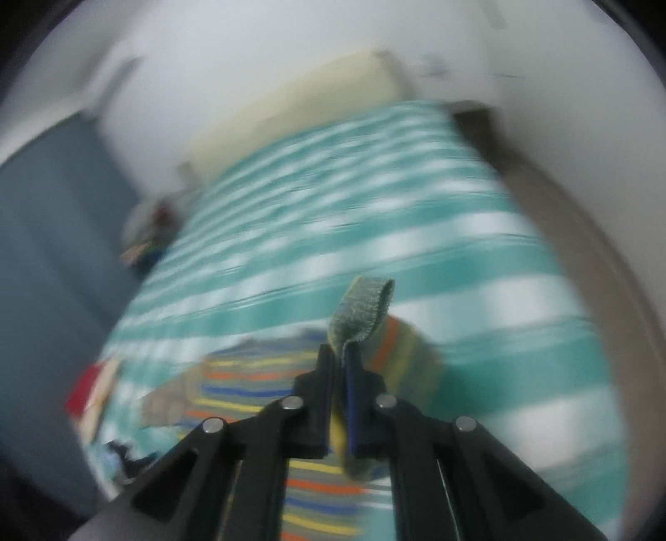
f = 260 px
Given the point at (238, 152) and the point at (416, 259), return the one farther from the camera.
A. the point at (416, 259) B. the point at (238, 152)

B

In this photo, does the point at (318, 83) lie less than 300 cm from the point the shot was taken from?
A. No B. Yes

B

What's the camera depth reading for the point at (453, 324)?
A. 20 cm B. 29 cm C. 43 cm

B

